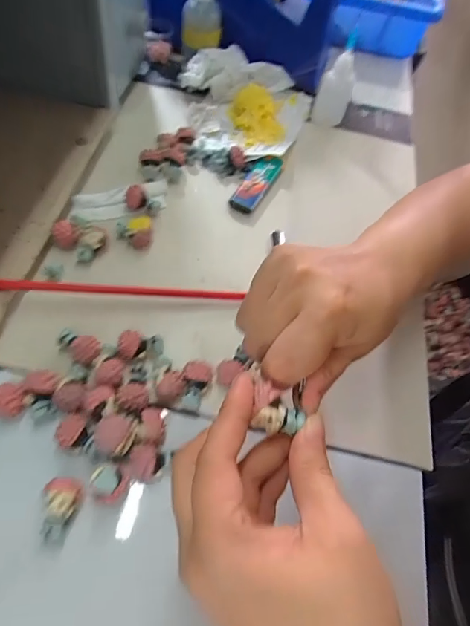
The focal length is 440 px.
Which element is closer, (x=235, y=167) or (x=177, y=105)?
(x=235, y=167)

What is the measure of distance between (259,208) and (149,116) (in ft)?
0.519

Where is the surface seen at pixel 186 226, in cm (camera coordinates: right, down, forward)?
(-4.1, -7.3, 36.3)

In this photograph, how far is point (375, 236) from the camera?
27.6 cm

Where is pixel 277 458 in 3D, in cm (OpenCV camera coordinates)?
(1.9, 6.3, 19.3)

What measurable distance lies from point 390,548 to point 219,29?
0.479m

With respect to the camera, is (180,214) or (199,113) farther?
(199,113)

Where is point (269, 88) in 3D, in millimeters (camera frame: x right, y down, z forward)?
(37, -242, 465)

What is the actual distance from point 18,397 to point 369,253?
8.62 inches

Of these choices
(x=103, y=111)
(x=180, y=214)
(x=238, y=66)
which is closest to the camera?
(x=180, y=214)

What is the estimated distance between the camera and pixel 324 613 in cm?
14.1

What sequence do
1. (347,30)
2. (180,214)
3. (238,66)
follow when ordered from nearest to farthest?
1. (180,214)
2. (238,66)
3. (347,30)

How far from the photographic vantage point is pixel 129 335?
29.0cm

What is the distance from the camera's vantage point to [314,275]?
20.6 centimetres

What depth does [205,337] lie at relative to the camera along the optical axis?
1.037ft

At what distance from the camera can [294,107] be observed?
1.538 ft

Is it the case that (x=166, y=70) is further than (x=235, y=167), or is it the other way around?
(x=166, y=70)

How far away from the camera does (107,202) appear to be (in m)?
0.360

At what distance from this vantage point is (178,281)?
0.340 meters

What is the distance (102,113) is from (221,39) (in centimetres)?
15.9

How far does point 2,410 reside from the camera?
0.251 m

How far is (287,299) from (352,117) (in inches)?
13.75

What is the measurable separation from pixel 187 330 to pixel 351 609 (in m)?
0.205
